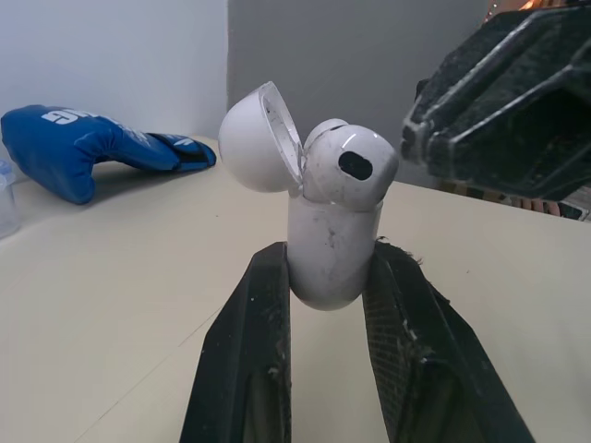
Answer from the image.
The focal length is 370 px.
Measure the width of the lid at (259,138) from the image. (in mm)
17 mm
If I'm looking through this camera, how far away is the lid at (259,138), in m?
0.069 m
